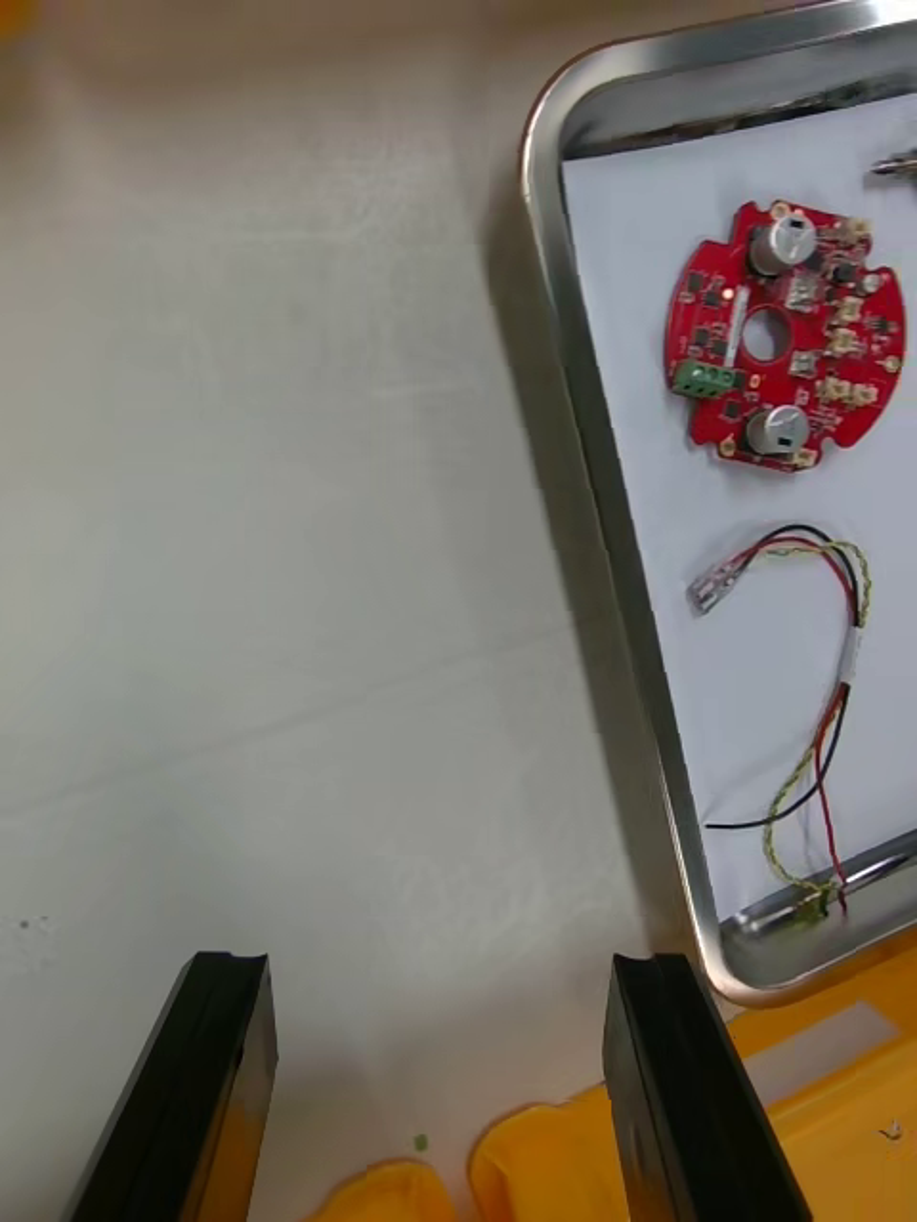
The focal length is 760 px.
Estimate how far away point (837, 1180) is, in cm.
36.1
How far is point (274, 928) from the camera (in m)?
0.269
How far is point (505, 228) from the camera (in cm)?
25.0
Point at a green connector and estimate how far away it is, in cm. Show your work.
Position in the image: (698, 379)
Edge pixels: (675, 378), (734, 378)
Size in pixels = 734 - 675 = 59 px
Physical size ≈ 2.1 cm
Depth = focal length × physical size / size in pixels = 760 × 2.1 / 59 = 27.1 cm
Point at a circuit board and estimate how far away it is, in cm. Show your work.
Position in the image: (841, 354)
Edge pixels: (760, 464), (813, 208)
Size in pixels = √((813 - 760)² + (464 - 208)²) = 261 px
Physical size ≈ 9.2 cm
Depth = focal length × physical size / size in pixels = 760 × 9.2 / 261 = 26.8 cm
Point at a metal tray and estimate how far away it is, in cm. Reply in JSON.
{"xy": [702, 83], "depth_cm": 23.8}
